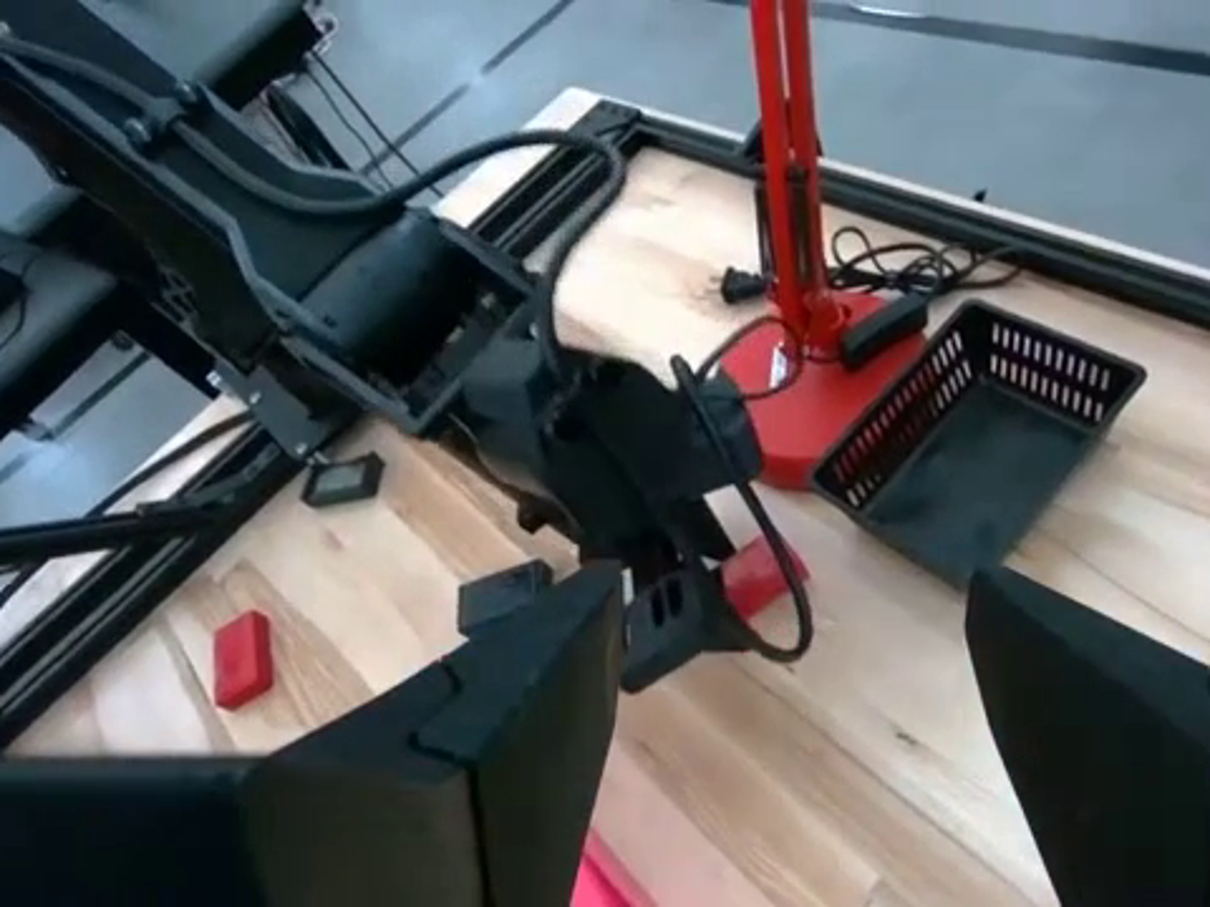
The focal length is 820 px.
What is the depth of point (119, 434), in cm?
240.6
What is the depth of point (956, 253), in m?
0.58
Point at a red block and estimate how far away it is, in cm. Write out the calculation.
Location: (243, 643)
Endpoints: (244, 616), (244, 704)
Size in the image = 704 - 616 = 88 px
Real size ≈ 6.4 cm
Depth = focal length * real size / size in the image = 820 * 6.4 / 88 = 59.6 cm
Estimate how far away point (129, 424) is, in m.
2.42
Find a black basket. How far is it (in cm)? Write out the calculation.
Location: (954, 462)
Endpoints: (908, 371), (1057, 492)
Size in the image = sqrt((1057 - 908)^2 + (492 - 371)^2) = 192 px
Real size ≈ 10.8 cm
Depth = focal length * real size / size in the image = 820 * 10.8 / 192 = 46.1 cm
